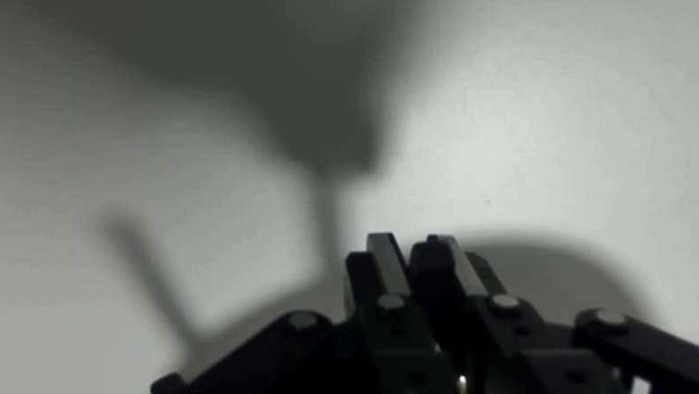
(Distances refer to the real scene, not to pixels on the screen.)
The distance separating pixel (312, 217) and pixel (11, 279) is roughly 11 centimeters.
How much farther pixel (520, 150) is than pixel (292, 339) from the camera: 9 centimeters.
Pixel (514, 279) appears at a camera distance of 23 centimeters.
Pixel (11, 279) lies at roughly 20 centimeters from the camera.
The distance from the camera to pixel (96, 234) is 20 centimeters.
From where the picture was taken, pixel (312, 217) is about 20 centimeters away.
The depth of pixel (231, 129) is 19 centimeters.
